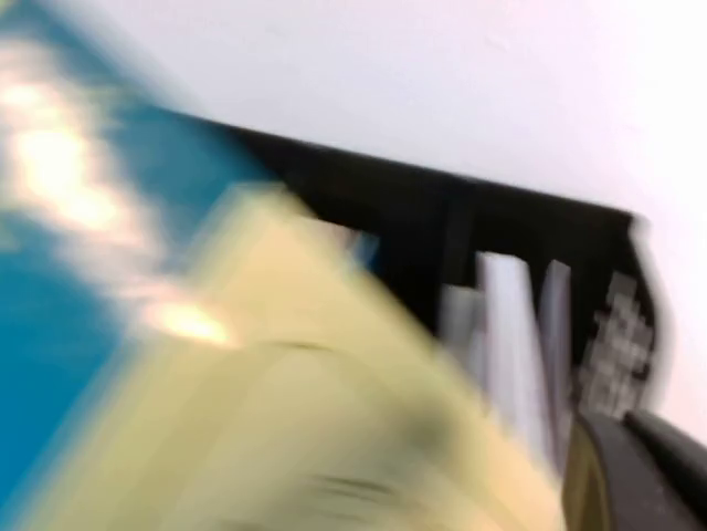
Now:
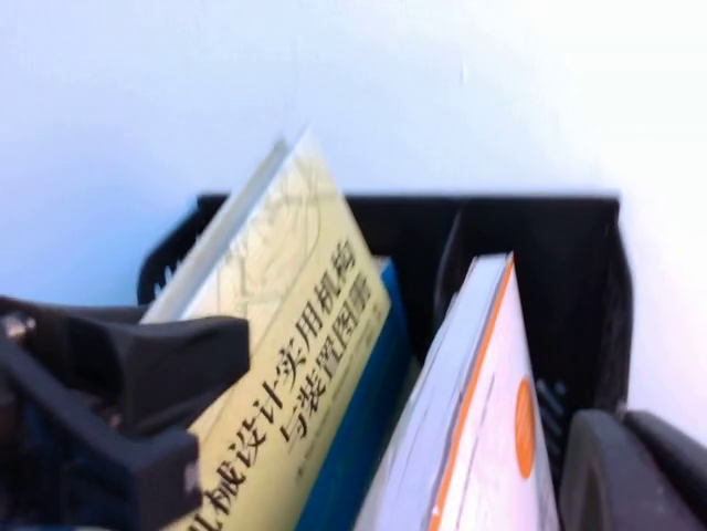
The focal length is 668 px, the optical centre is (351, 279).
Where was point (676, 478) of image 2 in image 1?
on the gripper
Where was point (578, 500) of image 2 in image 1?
on the gripper
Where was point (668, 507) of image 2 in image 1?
on the gripper
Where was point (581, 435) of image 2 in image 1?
on the gripper
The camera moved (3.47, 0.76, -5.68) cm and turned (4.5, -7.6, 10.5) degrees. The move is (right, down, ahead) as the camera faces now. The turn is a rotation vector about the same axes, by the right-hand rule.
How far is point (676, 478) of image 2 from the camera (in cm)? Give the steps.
In image 1: it moves with the camera, so can't triangulate
Estimated depth ≈ 9.4 cm
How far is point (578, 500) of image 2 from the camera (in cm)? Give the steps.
In image 1: it moves with the camera, so can't triangulate
Estimated depth ≈ 11.1 cm
